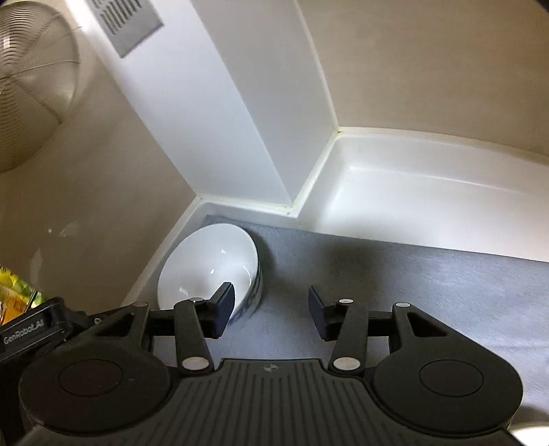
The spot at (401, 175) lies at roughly 29.2 cm from the camera.
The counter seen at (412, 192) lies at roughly 27.2 cm from the camera.
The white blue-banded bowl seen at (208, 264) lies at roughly 25.0 cm from the camera.
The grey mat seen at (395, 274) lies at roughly 21.4 cm from the camera.
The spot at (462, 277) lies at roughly 18.7 cm from the camera.
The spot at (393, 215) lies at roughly 26.4 cm from the camera.
